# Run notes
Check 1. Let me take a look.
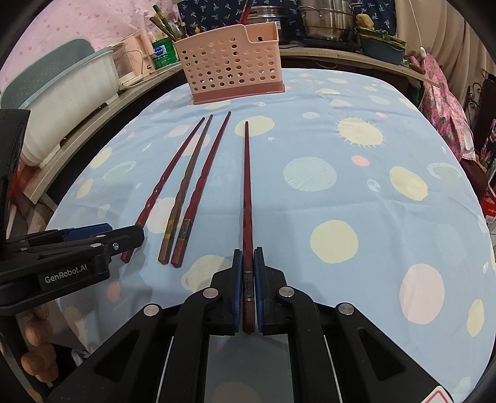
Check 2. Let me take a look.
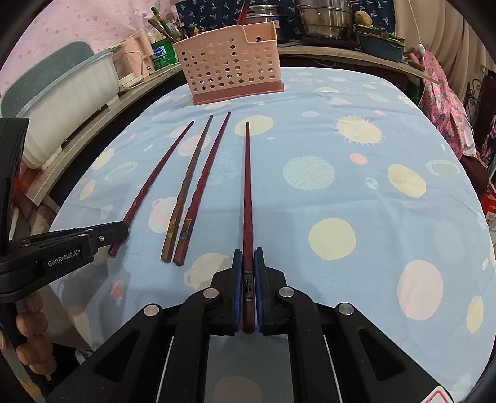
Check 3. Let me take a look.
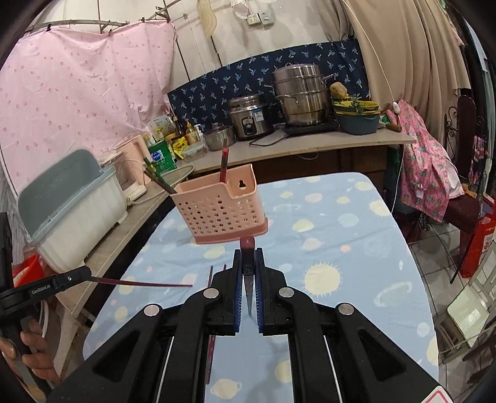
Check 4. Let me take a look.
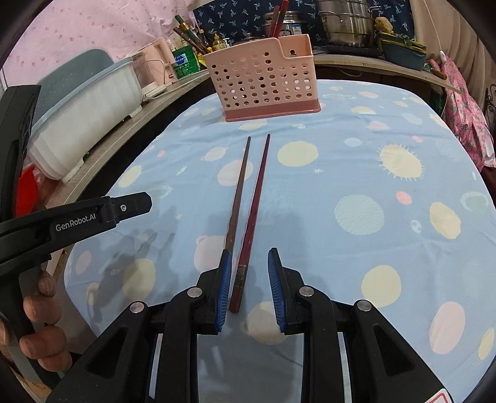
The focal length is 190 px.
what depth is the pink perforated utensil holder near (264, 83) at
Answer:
Looks like 0.275 metres.
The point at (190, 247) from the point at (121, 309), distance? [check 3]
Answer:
roughly 0.247 metres
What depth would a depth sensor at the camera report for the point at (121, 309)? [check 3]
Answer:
0.333 metres from the camera.
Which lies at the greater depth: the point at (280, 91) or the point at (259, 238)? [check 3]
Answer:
The point at (280, 91) is more distant.
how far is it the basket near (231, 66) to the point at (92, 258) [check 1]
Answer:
approx 0.344 metres
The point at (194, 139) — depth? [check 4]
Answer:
I'd estimate 0.340 metres.
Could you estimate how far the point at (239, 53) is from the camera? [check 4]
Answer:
Somewhere near 0.235 metres.
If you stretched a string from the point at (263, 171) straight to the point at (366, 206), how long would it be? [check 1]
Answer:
~0.099 metres
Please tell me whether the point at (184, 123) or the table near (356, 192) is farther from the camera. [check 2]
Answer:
The point at (184, 123) is deeper.
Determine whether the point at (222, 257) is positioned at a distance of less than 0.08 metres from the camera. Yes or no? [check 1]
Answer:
no
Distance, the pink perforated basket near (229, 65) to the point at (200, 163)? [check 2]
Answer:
Roughly 0.213 metres in a straight line.
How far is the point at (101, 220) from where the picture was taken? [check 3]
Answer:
That's 0.476 metres.
